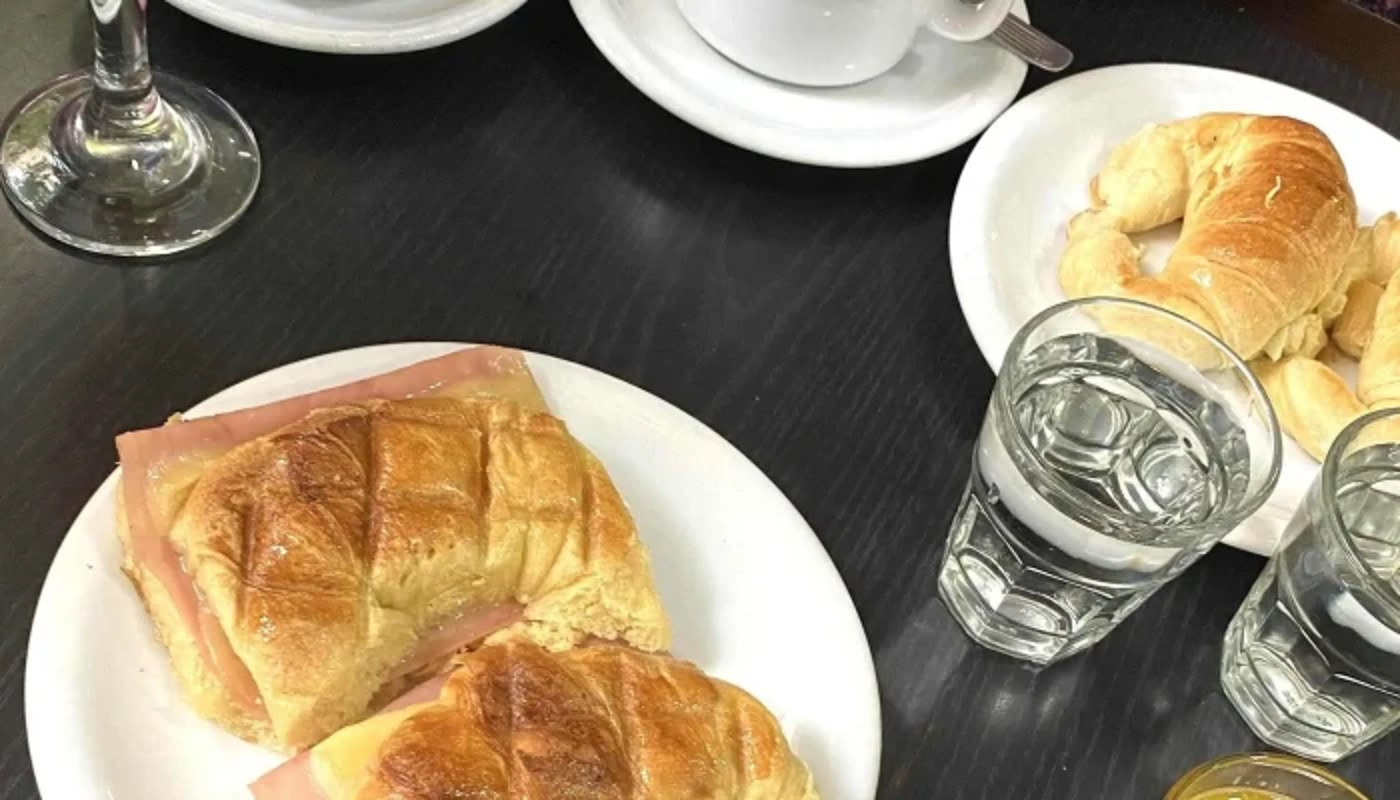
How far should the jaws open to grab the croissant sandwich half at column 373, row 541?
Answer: 6.3 centimeters
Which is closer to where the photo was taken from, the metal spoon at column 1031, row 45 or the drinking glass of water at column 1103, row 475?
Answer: the drinking glass of water
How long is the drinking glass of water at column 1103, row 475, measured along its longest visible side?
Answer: 8.4 centimeters
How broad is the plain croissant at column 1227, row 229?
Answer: 6.9 centimeters
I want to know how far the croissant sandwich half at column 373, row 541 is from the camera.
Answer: 47.1 centimeters
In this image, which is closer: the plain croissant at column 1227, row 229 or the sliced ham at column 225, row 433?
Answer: the sliced ham
